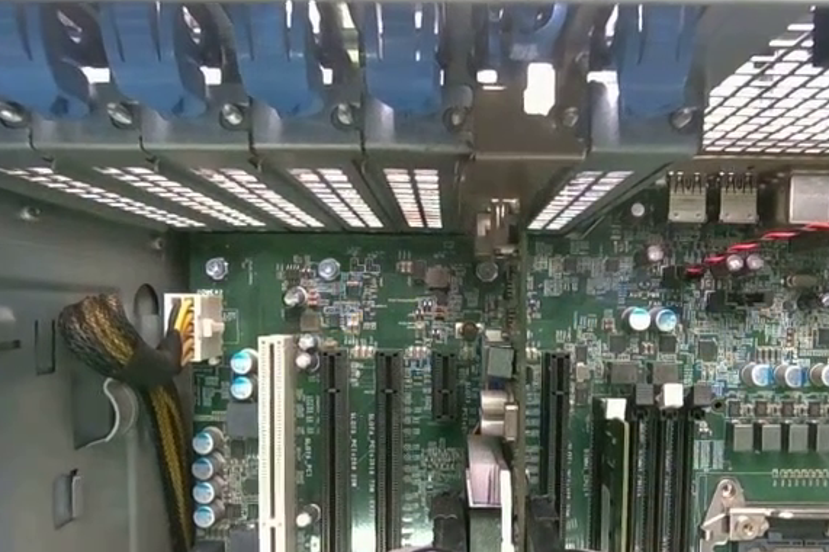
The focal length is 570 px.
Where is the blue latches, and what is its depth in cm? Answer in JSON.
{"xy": [399, 55], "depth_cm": 8.9}
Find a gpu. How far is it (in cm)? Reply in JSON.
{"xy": [488, 490], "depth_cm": 14.1}
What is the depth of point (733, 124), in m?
0.15
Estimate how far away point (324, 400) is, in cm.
20.7
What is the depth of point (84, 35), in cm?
9.4
